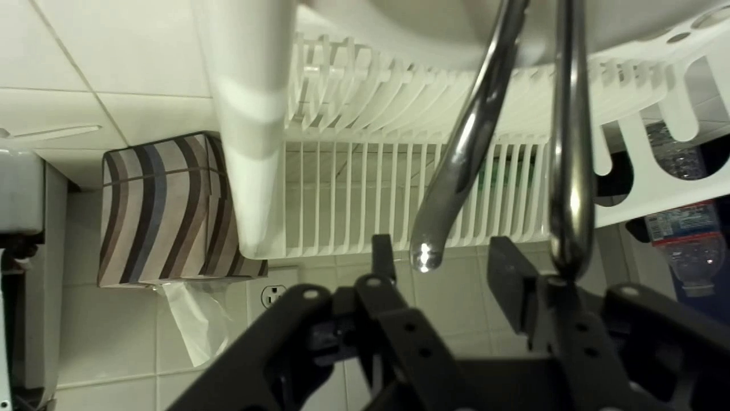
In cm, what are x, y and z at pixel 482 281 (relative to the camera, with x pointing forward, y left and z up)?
(64.3, -17.7, -11.3)

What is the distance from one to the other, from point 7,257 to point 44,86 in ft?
0.580

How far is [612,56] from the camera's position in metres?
0.300

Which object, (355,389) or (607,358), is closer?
(607,358)

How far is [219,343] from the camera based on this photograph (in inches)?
16.11

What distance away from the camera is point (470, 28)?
0.368 ft

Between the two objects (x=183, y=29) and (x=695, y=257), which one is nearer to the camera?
(x=183, y=29)

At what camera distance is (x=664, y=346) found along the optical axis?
0.110m

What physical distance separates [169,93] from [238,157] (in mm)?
238

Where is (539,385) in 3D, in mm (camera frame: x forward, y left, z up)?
(87, -36, -37)

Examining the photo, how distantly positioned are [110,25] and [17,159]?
257mm

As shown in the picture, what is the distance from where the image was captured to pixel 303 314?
10.7cm

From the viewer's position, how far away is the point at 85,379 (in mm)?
472

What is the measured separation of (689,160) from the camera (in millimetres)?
450

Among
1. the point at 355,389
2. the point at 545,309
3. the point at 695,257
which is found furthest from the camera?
the point at 355,389

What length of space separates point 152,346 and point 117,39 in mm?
377

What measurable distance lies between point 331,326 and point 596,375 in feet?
0.210

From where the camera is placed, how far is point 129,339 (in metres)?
0.493

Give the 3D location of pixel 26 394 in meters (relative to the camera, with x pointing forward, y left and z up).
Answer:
(0.399, 0.325, -0.178)

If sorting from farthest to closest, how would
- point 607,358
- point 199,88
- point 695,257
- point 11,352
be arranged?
point 695,257, point 11,352, point 199,88, point 607,358

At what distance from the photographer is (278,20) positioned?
0.219ft

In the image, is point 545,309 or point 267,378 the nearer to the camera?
point 267,378

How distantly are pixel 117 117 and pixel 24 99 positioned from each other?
0.195ft
